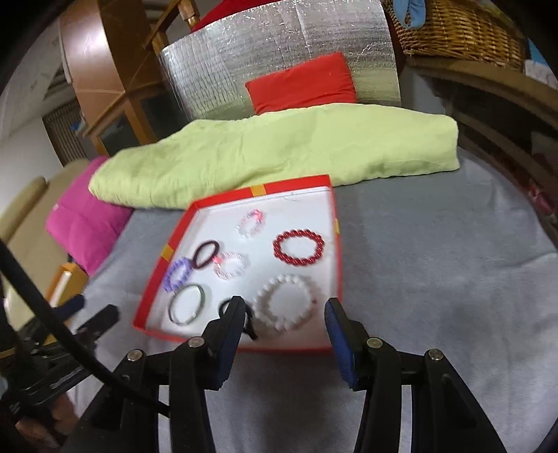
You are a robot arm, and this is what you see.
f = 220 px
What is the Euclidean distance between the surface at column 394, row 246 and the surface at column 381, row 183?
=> 14.5 cm
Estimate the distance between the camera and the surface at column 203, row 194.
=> 39.5 cm
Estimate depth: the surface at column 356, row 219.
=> 28.4 cm
